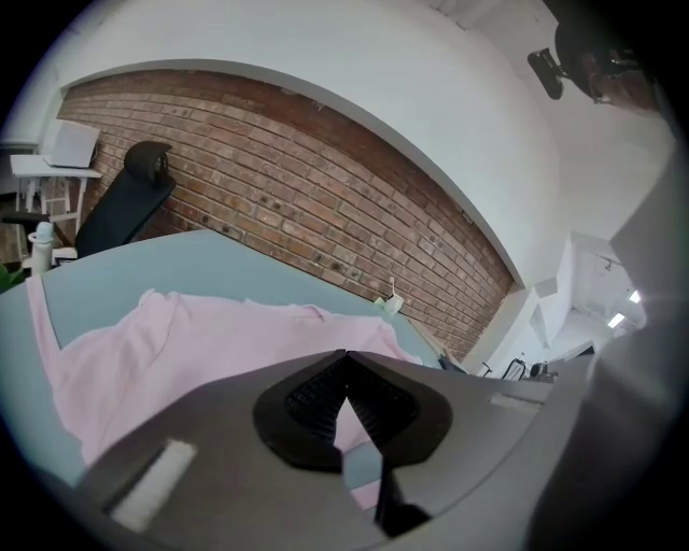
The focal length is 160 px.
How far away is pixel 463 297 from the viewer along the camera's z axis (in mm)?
958

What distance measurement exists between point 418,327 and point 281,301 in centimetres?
70.5

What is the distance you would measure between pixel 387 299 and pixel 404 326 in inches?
6.92

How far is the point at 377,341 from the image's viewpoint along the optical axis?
1.269 ft

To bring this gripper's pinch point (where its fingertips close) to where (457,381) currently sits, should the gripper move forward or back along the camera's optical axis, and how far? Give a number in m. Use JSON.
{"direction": "back", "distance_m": 0.055}

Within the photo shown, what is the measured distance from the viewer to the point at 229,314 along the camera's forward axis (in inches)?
9.41

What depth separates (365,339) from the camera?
373 mm

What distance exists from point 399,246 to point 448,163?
434 millimetres

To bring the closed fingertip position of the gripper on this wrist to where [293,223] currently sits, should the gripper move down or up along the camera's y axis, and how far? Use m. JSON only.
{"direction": "up", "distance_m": 0.259}

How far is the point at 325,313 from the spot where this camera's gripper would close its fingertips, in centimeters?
31.8

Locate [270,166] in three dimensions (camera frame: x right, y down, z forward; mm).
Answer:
(-289, -427, 546)

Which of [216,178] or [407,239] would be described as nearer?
[216,178]

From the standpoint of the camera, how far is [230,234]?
592mm

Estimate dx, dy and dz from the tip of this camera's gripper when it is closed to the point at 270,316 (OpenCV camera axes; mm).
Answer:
(-152, 34, 191)

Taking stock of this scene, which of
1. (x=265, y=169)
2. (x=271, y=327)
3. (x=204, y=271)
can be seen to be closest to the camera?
(x=271, y=327)

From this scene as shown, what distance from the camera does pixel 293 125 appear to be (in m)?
0.51

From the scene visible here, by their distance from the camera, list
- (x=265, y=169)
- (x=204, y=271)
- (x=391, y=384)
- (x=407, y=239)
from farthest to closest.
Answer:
(x=407, y=239) > (x=265, y=169) > (x=204, y=271) > (x=391, y=384)

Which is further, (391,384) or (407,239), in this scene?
(407,239)

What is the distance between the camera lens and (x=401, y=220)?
2.347 ft

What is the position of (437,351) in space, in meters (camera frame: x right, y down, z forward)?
(0.400, 0.333, 0.594)

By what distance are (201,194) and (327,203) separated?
0.55m

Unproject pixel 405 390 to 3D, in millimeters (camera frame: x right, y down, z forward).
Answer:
(26, 50, 58)

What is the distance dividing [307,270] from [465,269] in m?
0.95

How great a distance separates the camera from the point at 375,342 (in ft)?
1.25

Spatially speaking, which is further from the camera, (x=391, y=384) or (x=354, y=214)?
(x=354, y=214)

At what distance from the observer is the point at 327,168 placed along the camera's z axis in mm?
591

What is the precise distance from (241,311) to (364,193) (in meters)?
0.63
